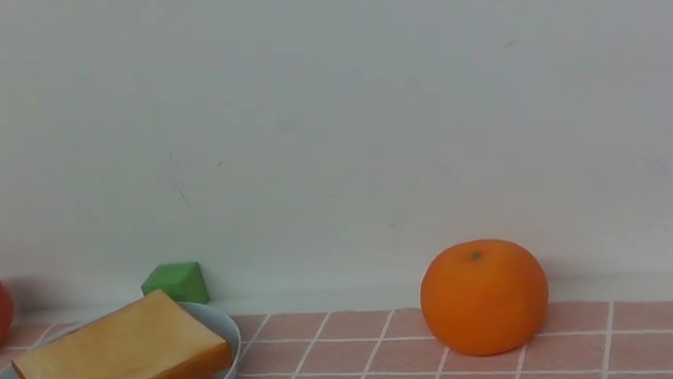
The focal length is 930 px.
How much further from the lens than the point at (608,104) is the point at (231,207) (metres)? Close to 0.113 metres.
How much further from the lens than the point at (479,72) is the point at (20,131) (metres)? Close to 0.120 metres.
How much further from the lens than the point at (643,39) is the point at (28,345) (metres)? Close to 0.188 metres.
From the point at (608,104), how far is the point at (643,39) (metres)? About 0.042 metres.
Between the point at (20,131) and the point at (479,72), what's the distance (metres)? Close to 0.347 metres.
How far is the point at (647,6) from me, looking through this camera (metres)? The camera is 0.536 metres from the point at (647,6).
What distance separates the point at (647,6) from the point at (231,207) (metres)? 0.307 metres or so.
